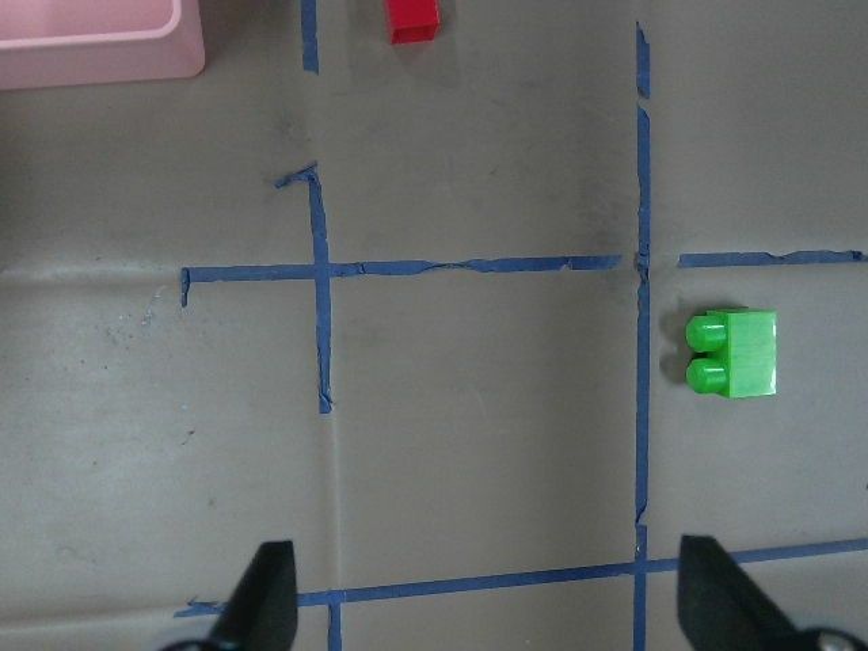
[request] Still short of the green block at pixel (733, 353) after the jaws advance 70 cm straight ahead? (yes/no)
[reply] no
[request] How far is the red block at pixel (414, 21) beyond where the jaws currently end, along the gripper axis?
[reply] 26.8 cm
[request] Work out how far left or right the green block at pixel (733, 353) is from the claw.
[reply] right: 20.0 cm
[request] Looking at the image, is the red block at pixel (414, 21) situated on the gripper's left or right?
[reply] left
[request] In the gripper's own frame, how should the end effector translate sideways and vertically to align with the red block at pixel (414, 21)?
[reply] left: 2.7 cm, up: 22.4 cm
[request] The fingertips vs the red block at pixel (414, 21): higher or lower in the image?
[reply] lower
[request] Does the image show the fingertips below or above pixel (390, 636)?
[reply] above
